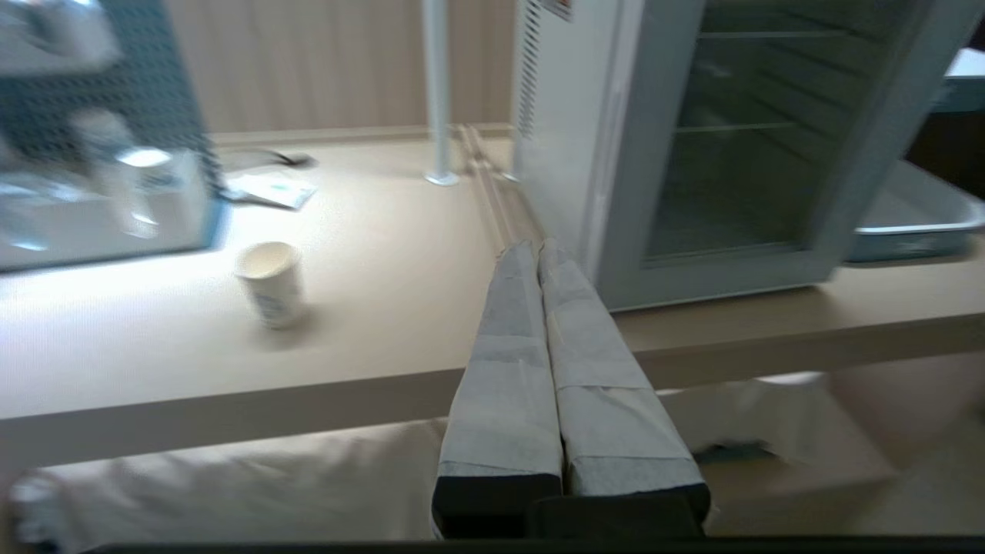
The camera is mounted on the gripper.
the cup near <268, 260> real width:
5.9 cm
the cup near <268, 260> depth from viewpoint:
59.5 cm
